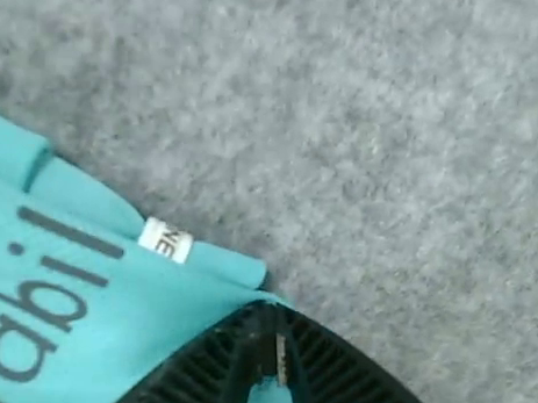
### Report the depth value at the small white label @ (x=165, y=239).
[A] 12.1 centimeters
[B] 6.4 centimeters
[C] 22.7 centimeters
A

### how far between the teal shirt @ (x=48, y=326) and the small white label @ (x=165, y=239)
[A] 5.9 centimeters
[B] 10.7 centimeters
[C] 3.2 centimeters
C

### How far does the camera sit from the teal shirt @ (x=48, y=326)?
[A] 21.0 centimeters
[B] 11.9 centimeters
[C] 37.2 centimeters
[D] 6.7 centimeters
B

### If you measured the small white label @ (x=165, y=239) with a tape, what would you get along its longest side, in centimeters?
1.1 centimeters

